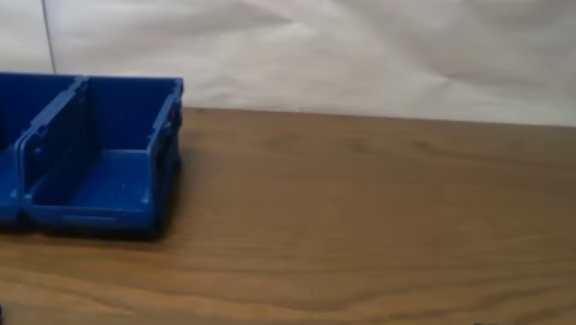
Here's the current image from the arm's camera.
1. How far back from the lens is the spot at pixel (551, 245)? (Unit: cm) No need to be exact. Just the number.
42
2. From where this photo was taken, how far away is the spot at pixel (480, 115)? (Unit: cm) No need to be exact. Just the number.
62
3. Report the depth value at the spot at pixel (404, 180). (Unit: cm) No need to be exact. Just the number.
49
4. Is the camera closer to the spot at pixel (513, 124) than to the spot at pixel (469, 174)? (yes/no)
No
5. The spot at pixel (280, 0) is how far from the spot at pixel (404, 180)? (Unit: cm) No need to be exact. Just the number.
24
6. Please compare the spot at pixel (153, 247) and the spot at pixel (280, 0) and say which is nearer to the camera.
spot at pixel (153, 247)
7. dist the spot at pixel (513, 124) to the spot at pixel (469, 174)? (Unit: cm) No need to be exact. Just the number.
16
